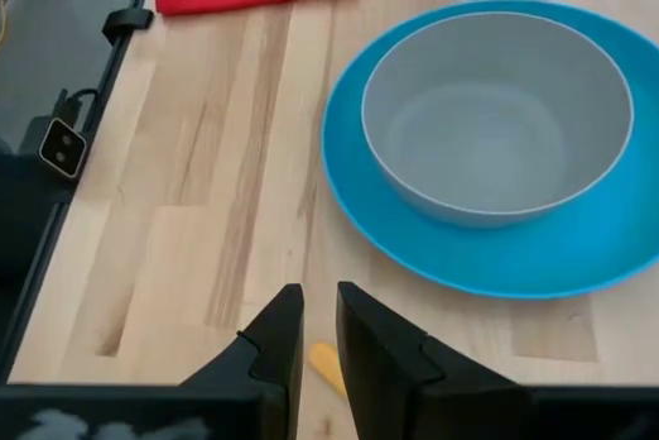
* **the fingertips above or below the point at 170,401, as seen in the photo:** Above.
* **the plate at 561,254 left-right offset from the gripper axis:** Right by 17 cm.
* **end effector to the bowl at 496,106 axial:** 24 cm.
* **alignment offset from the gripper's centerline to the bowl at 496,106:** Right by 16 cm / up by 3 cm.
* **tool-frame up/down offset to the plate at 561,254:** Down by 5 cm.
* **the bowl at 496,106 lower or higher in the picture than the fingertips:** Higher.
